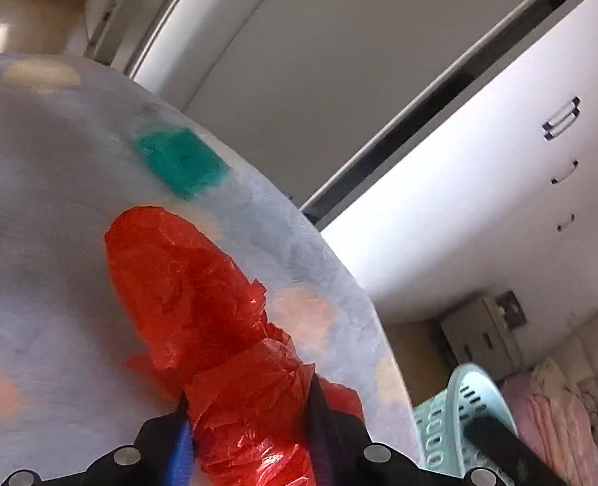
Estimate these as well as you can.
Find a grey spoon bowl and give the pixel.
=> There isn't a grey spoon bowl in this view.
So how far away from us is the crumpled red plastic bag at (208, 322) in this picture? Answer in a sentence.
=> I'd estimate 10.3 cm.
